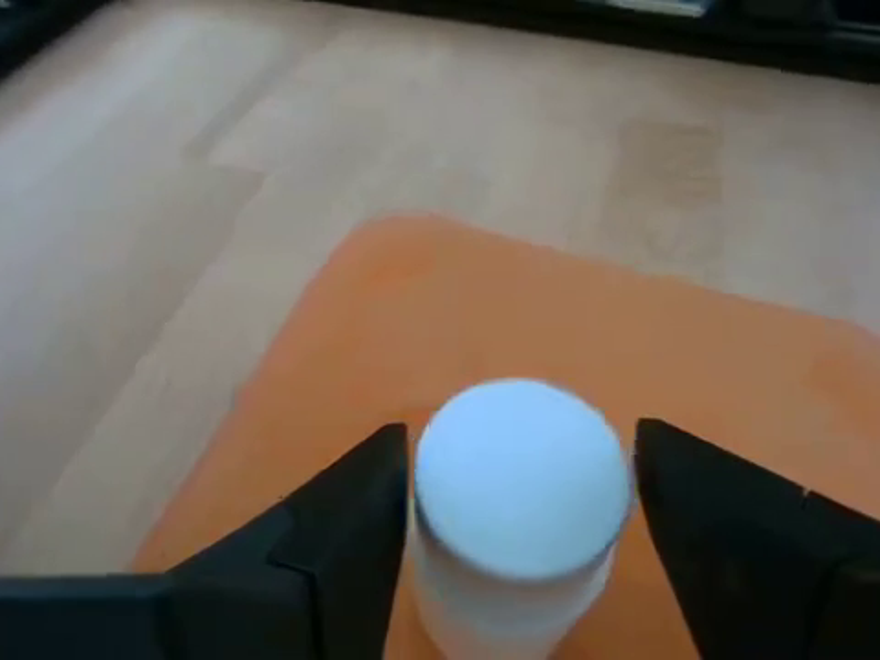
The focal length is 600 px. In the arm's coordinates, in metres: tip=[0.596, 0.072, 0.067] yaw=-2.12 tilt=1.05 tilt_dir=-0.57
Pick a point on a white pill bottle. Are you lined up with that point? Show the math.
White pill bottle: at (517, 514)
Spot straight below the gripper: (518, 438)
Offset right in the image ≈ -0.002 m
Offset up in the image ≈ -0.019 m
Image right, in the arm's axes = (cos(yaw), sin(yaw)) = (cos(-2.12), sin(-2.12)) = (-0.522, -0.853)
Image up, in the arm's axes = (-sin(yaw), cos(yaw)) = (0.853, -0.522)
Move = offset right × image right + offset up × image up = -0.002 × (-0.522, -0.853) + (-0.019) × (0.853, -0.522) = (-0.015, 0.012) m
Target = tip + move = (0.596, 0.072) + (-0.015, 0.012) = (0.581, 0.084) m
Distance to move = √((-0.015)² + 0.012²) = 0.019 m
Lined up (within 0.02 m)? 0.019 < 0.02, so yes
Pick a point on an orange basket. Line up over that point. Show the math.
Orange basket: at (734, 384)
Spot straight below the gripper: (518, 438)
Offset right in the image ≈ 0.081 m
Offset up in the image ≈ 0.057 m
Image right, in the arm's axes = (cos(yaw), sin(yaw)) = (cos(-2.12), sin(-2.12)) = (-0.522, -0.853)
Image up, in the arm's axes = (-sin(yaw), cos(yaw)) = (0.853, -0.522)
Move = offset right × image right + offset up × image up = 0.081 × (-0.522, -0.853) + 0.057 × (0.853, -0.522) = (0.006, -0.099) m
Target = tip + move = (0.596, 0.072) + (0.006, -0.099) = (0.602, -0.027) m
Distance to move = √(0.006² + (-0.099)²) = 0.099 m
Lined up to begin with (within 0.02 m)? 0.099 ≥ 0.02, so no
